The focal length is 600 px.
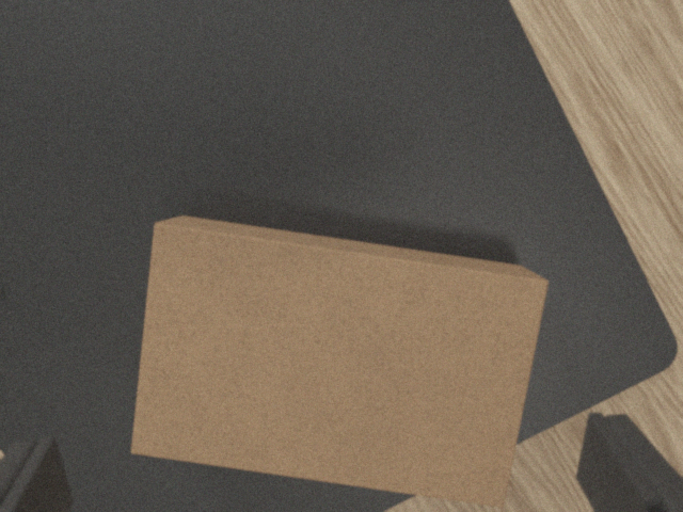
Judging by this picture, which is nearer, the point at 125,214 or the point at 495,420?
the point at 495,420

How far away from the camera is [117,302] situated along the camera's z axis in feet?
0.97

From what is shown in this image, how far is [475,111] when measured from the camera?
0.28m

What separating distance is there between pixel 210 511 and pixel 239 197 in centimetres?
16.3

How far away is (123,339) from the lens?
0.30m

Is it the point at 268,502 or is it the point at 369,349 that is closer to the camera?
the point at 369,349

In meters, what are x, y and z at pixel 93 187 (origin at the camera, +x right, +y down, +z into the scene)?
(-0.119, -0.033, 0.287)

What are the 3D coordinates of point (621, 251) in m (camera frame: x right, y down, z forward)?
(0.135, -0.002, 0.287)

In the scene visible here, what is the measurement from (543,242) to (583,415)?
0.09 meters

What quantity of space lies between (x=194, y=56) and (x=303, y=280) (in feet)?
0.39

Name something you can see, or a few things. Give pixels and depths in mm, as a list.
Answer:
- box [335, 360]: 253 mm

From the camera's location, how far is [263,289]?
0.25 meters

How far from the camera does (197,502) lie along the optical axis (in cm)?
30.9

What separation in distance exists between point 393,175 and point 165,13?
12.9 centimetres

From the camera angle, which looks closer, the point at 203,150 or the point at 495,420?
the point at 495,420

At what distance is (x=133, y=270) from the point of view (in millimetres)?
292

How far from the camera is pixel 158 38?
277 mm

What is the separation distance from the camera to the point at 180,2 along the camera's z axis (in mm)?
274
